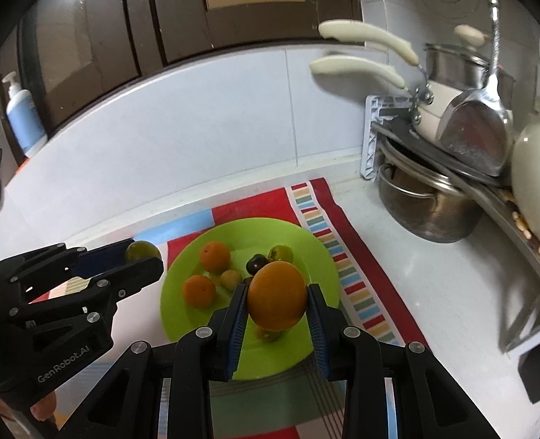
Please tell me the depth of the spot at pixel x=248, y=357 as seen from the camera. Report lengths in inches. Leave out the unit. 7.5
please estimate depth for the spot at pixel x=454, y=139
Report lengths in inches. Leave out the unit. 7.0
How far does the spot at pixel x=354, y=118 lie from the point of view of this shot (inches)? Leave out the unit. 13.3
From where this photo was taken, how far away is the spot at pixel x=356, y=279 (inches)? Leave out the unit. 9.9
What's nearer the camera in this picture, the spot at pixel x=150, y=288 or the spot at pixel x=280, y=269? spot at pixel x=280, y=269
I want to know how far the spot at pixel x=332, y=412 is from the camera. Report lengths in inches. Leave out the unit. 5.7
